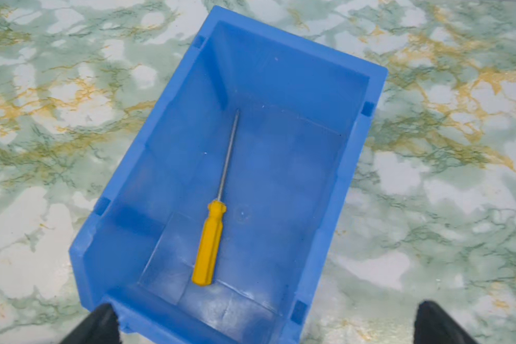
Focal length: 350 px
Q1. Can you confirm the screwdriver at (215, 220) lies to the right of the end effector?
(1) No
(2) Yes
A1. (1)

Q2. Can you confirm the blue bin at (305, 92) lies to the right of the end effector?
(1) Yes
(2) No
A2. (1)

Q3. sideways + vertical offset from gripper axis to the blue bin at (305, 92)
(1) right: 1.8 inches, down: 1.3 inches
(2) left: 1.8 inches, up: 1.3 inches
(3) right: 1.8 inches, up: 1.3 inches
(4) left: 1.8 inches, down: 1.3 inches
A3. (1)

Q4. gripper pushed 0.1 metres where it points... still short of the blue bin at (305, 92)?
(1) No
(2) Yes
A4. (2)

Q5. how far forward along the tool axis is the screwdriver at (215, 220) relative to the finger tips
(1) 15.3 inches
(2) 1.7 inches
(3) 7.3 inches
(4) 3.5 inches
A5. (3)

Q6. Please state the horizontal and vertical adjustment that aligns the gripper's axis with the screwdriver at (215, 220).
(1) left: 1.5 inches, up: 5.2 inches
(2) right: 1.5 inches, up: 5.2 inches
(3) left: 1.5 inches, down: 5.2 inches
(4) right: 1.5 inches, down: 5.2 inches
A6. (3)

